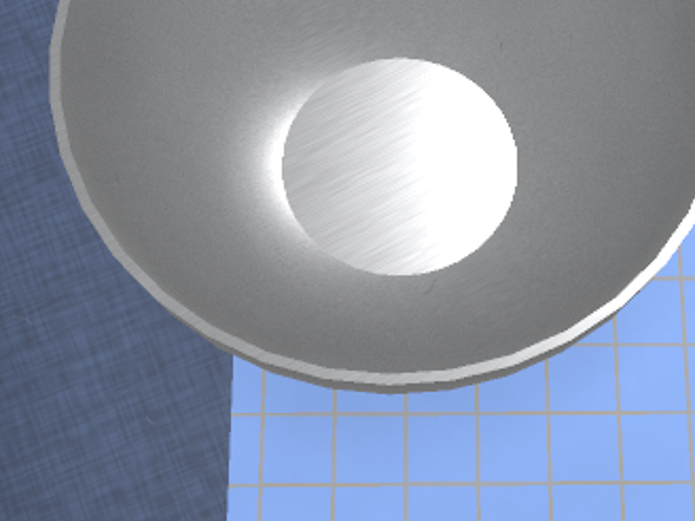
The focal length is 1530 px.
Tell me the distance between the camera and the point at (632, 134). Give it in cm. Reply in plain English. Around 49.1 centimeters.
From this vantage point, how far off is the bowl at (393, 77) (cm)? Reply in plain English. 53.0 centimeters from the camera.
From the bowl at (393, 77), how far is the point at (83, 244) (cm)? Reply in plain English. About 11.9 centimeters, straight-line.
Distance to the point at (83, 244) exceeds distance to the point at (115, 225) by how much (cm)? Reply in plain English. The point at (83, 244) sits 6.9 centimeters further back.
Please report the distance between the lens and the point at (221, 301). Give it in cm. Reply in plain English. Depth: 47.4 centimeters.
